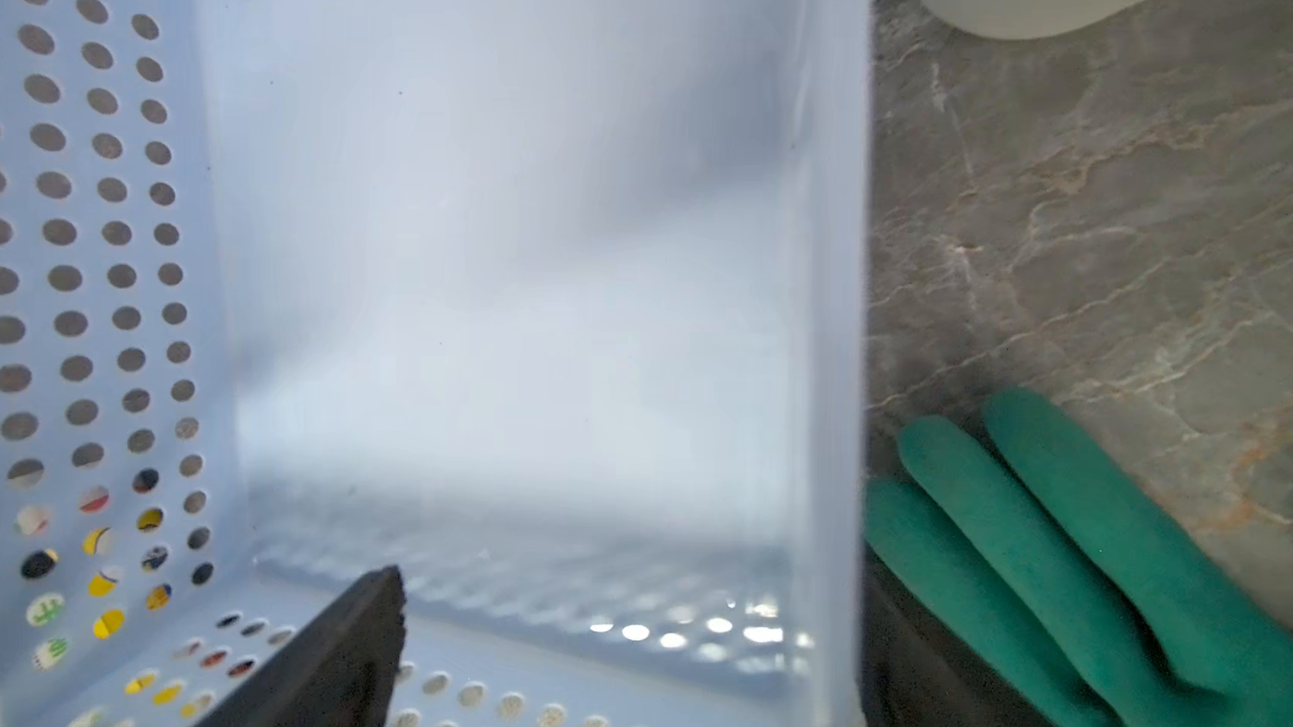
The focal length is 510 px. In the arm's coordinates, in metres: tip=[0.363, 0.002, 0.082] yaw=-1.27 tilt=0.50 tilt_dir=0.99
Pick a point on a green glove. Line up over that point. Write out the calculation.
Green glove: pixel (1067, 579)
Going straight down, the gripper lands at: (689, 476)
Error right in the image ~ 0.088 m
Error up in the image ~ -0.004 m
Image right, in the arm's axes = (cos(yaw), sin(yaw)) = (cos(-1.27), sin(-1.27)) = (0.296, -0.955)
Image up, in the arm's axes = (-sin(yaw), cos(yaw)) = (0.955, 0.296)
Move = error right * image right + error up * image up = 0.088 * (0.296, -0.955) + (-0.004) * (0.955, 0.296) = (0.022, -0.085) m
New position = tip + move = (0.363, 0.002) + (0.022, -0.085) = (0.385, -0.083) m
Distance to move = sqrt(0.022**2 + (-0.085)**2) = 0.088 m
Already lined up (within 0.02 m)? 0.088 >= 0.02, so no
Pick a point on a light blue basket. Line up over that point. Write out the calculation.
Light blue basket: pixel (384, 170)
Going straight down, the gripper lands at: (689, 476)
Error right in the image ~ -0.108 m
Error up in the image ~ 0.089 m
Image right, in the arm's axes = (cos(yaw), sin(yaw)) = (cos(-1.27), sin(-1.27)) = (0.296, -0.955)
Image up, in the arm's axes = (-sin(yaw), cos(yaw)) = (0.955, 0.296)
Move = error right * image right + error up * image up = -0.108 * (0.296, -0.955) + 0.089 * (0.955, 0.296) = (0.053, 0.129) m
New position = tip + move = (0.363, 0.002) + (0.053, 0.129) = (0.416, 0.131) m
Distance to move = sqrt(0.053**2 + 0.129**2) = 0.139 m
Already lined up (within 0.02 m)? 0.139 >= 0.02, so no
